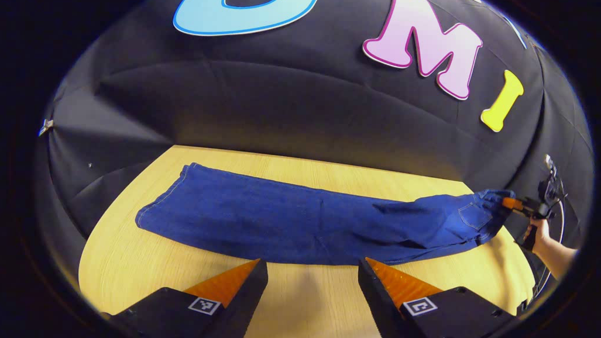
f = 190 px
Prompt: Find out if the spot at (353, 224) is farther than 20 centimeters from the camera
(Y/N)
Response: Y.

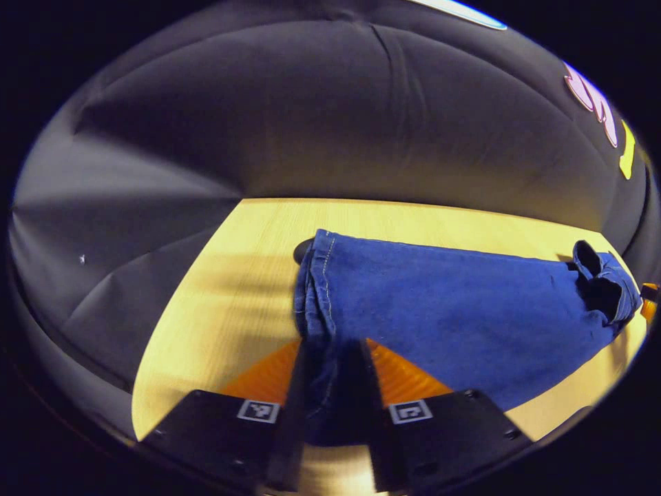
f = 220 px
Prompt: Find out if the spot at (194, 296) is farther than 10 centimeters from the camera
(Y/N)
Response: Y.

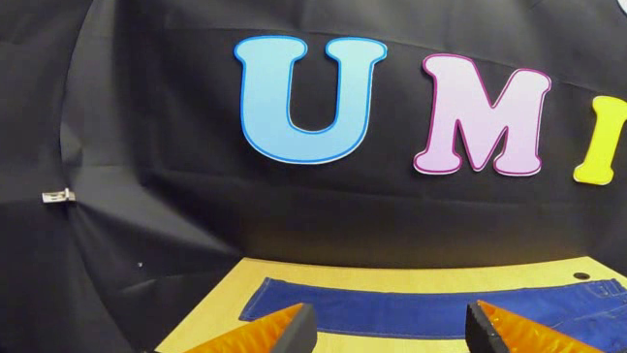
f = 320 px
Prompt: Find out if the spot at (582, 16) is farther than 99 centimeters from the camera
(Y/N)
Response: N.

